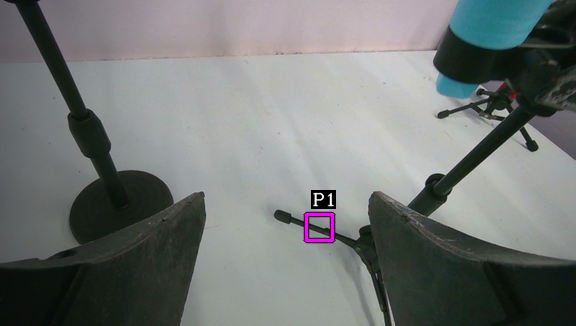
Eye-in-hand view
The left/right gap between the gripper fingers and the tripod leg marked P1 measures 3.9 centimeters right.
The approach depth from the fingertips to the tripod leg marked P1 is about 9.7 centimeters.
